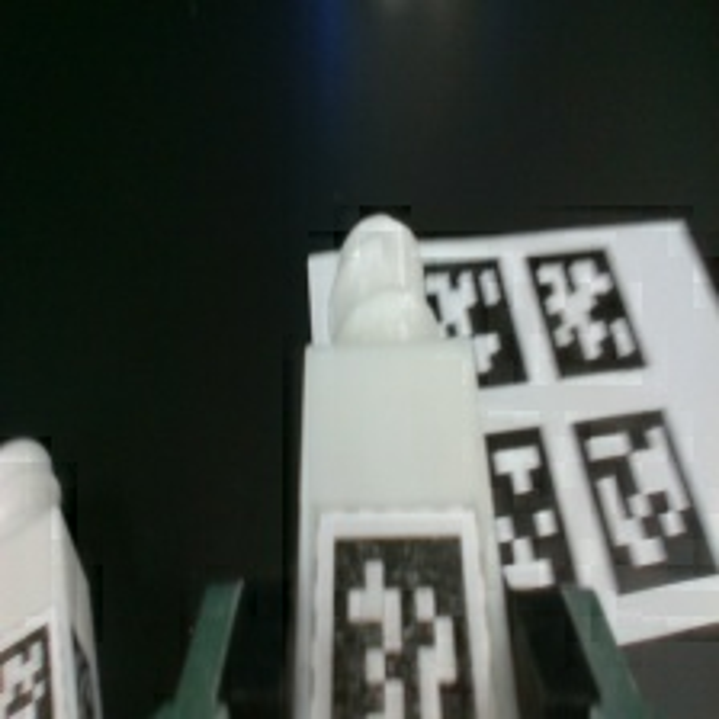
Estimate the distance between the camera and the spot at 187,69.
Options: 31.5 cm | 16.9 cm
31.5 cm
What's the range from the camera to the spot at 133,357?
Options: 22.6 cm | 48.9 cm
22.6 cm
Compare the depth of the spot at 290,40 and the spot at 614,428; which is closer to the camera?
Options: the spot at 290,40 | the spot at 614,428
the spot at 614,428
